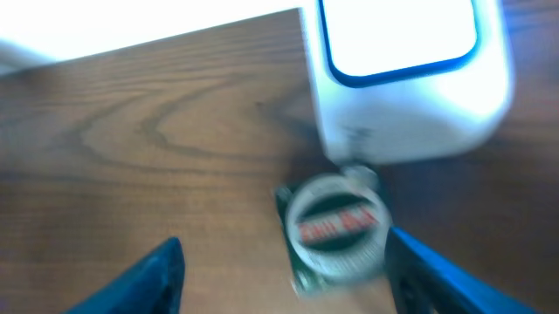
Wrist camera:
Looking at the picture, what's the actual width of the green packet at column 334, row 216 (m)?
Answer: 0.061 m
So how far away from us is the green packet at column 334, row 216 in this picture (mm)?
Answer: 164 mm
